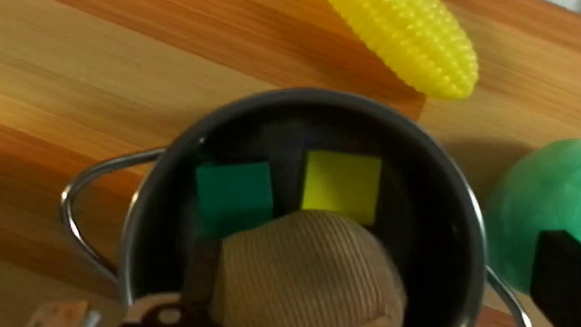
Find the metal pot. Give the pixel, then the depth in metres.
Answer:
(433, 228), 0.222 metres

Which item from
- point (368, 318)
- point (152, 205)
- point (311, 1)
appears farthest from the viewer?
point (311, 1)

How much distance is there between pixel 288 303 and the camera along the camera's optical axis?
18.7 cm

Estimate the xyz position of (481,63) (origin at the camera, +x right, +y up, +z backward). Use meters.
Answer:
(0.089, 0.046, -0.270)

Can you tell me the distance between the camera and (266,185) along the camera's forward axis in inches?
8.80

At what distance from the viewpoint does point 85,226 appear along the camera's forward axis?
28.4 centimetres

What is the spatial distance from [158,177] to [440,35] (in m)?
0.123

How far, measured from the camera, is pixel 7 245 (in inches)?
11.08

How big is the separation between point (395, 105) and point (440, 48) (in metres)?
0.047

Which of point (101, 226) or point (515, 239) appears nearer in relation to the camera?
point (515, 239)

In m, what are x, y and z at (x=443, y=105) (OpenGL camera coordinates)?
(0.072, 0.027, -0.272)

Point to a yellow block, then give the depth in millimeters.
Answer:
[342,176], 230 millimeters

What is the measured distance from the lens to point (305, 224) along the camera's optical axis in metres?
0.202

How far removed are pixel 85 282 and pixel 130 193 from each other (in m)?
0.051

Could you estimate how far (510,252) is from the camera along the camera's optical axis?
234 mm

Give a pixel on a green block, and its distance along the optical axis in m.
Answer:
[234, 188], 0.222 m

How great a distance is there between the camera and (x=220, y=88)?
0.274 metres

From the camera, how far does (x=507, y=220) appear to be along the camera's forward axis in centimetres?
23.2

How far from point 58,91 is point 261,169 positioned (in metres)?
0.117

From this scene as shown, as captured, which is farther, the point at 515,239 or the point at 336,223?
the point at 515,239
